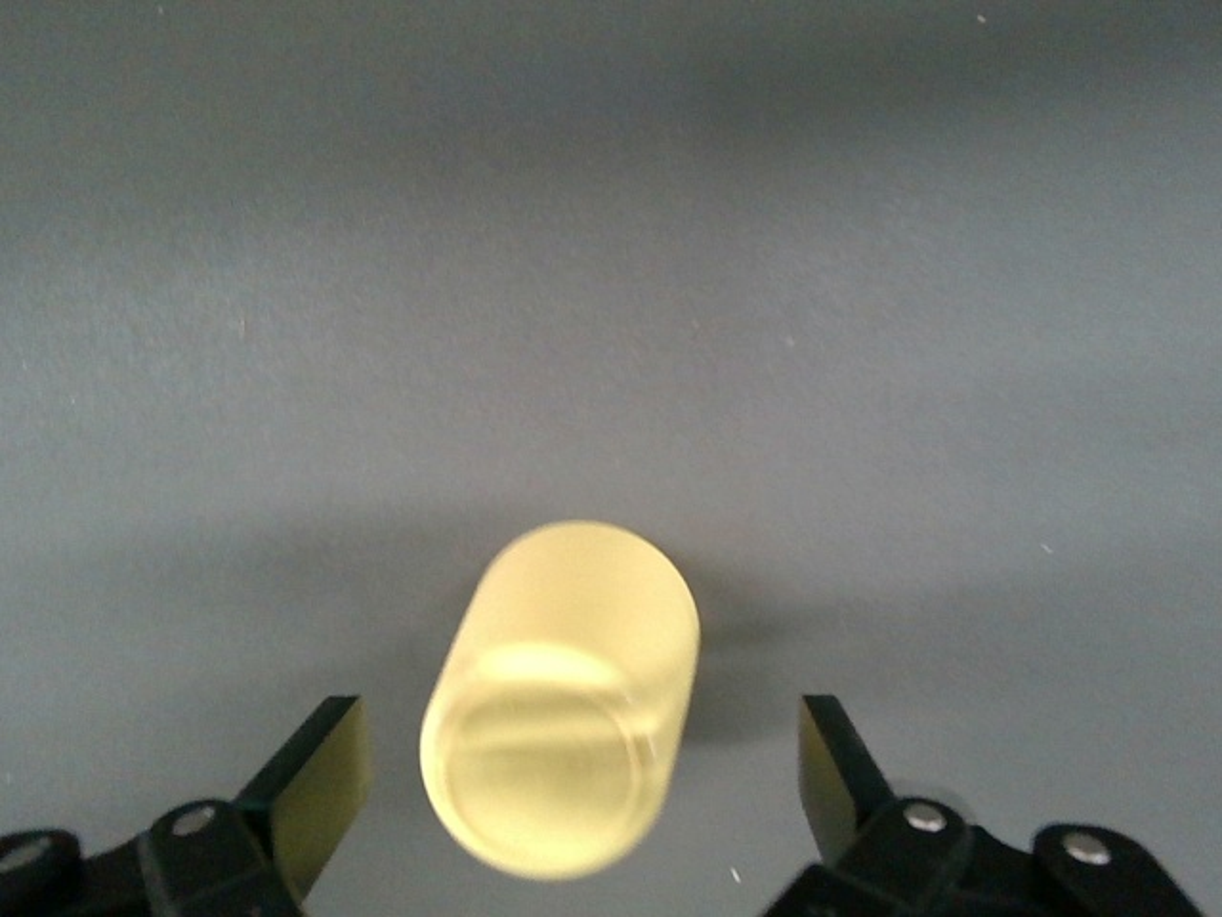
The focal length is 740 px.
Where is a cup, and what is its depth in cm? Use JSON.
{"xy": [558, 696], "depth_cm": 16.0}
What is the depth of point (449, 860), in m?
0.258
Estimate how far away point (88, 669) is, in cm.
25.0
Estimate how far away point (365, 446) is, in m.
0.239
